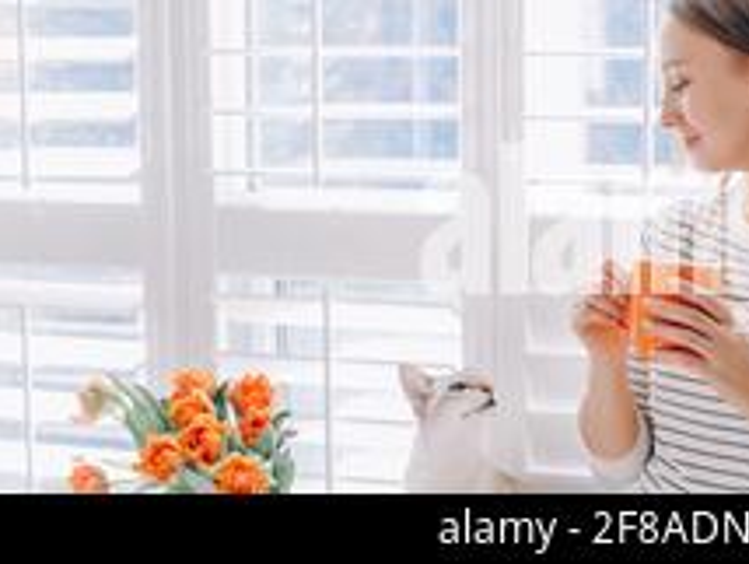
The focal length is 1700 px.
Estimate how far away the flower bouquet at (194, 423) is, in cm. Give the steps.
Edges: (69, 469), (294, 469)
Actual size ≈ 22.3 cm
Size in pixels = 294 - 69 = 225 px
Depth = focal length × actual size / size in pixels = 1700 × 22.3 / 225 = 168.5 cm
